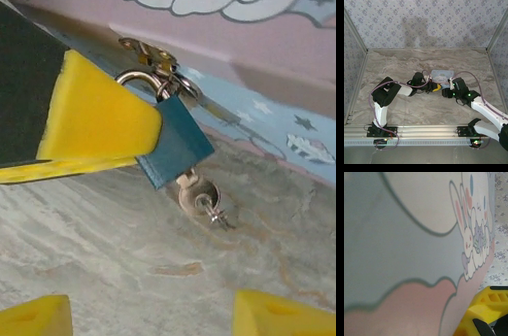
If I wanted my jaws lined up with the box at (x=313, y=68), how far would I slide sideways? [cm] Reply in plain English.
For the box at (x=313, y=68): 3.7cm right.

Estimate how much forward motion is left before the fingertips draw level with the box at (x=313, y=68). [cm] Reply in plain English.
2.3cm more.

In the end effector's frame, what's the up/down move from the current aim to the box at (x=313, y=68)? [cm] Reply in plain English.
Jog 5.2cm up.

